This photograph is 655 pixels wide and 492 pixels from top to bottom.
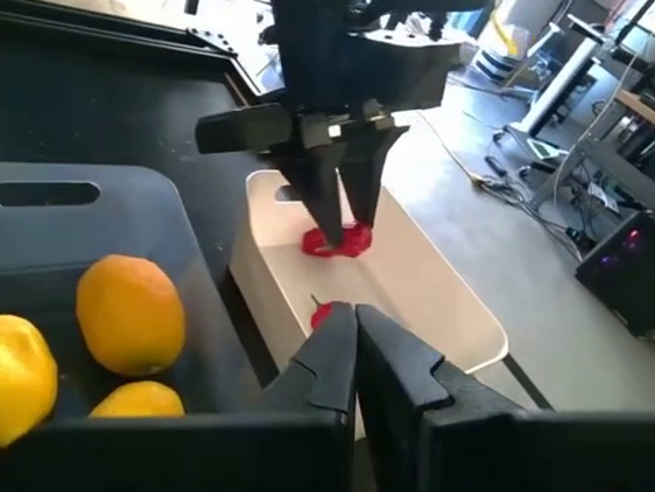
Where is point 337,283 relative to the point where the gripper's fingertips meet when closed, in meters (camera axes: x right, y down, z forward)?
(0.001, 0.015, 0.290)

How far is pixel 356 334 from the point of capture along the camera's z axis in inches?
3.39

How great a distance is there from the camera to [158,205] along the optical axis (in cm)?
28.9

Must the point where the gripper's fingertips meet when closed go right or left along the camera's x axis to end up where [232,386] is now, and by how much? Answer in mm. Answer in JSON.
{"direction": "left", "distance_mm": 57}

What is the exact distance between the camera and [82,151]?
0.395 metres

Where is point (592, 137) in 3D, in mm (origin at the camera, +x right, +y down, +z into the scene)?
(1589, -650, 2674)

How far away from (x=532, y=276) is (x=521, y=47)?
10.710 ft

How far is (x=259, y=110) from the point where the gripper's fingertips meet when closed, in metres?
0.160

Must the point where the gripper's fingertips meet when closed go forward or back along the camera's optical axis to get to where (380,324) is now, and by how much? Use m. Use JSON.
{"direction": "back", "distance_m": 0.019}

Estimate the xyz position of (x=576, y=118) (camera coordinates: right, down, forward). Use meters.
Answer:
(2.218, -1.137, 3.977)

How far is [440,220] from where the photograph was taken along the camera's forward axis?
7.671 ft

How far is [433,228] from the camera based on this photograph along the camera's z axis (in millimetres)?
2249

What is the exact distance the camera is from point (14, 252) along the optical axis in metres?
0.274

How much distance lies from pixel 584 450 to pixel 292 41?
26.6 centimetres

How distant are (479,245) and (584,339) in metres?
0.643

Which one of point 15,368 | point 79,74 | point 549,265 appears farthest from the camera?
point 549,265

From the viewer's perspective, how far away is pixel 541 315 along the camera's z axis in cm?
205.4

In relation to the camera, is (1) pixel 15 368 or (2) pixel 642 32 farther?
(2) pixel 642 32

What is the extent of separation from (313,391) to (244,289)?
28.2cm

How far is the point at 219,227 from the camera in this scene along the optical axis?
39.6 centimetres

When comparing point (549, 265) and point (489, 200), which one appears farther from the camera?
point (489, 200)

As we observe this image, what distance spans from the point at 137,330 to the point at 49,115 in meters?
0.291

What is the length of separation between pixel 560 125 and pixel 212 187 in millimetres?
4387

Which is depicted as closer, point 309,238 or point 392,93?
point 392,93

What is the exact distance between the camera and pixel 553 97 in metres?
3.617

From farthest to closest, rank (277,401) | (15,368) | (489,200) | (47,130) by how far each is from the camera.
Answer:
(489,200) → (47,130) → (15,368) → (277,401)

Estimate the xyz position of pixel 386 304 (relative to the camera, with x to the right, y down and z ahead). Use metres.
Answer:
(0.053, 0.052, 0.399)
